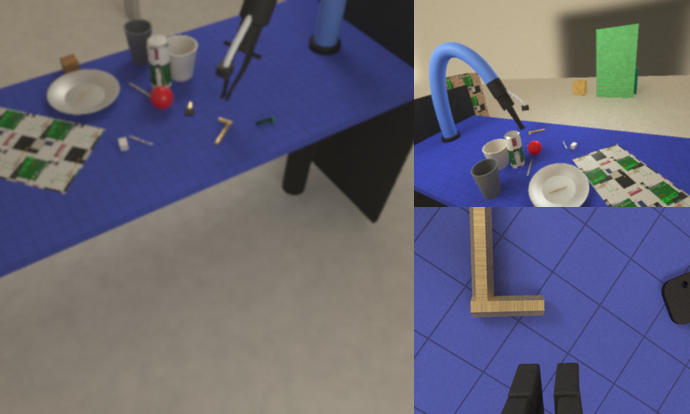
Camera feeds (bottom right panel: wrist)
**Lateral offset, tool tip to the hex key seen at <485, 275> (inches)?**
1.3 in left

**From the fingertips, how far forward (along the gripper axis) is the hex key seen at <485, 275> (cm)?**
4.7 cm

